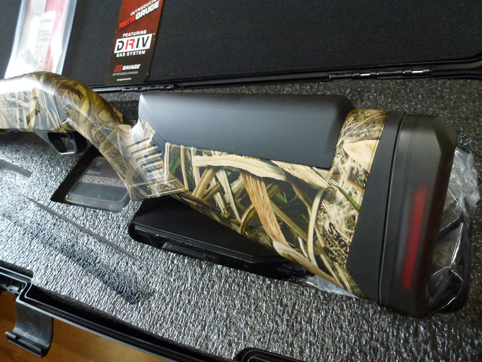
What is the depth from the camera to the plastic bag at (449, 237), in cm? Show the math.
Edges: (318, 288), (471, 154)
Actual size across the view ≈ 15.3 cm
Size in pixels = √((471 − 318)² + (288 − 154)²) = 203 px
Focal length ≈ 330 px
Distance from the camera = focal length × actual size ÷ size in pixels = 330 × 15.3 ÷ 203 = 24.9 cm
